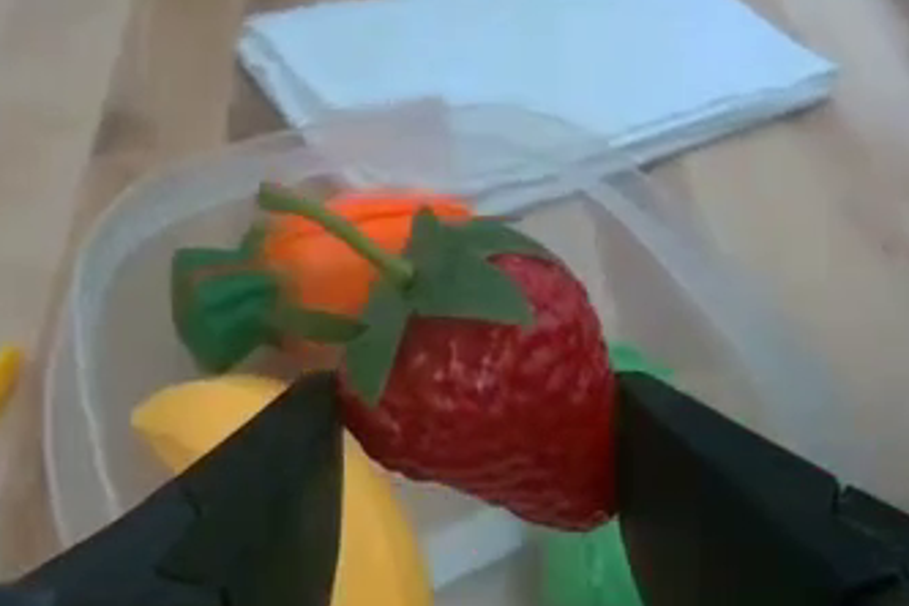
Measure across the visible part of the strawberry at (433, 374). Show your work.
Actual size ≈ 3.2 cm
Endpoints: (418, 479), (457, 222)
Size in the image = √((457 − 418)² + (479 − 222)²) = 260 px
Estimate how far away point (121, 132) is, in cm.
30.5
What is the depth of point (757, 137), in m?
0.363
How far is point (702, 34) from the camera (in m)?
0.393
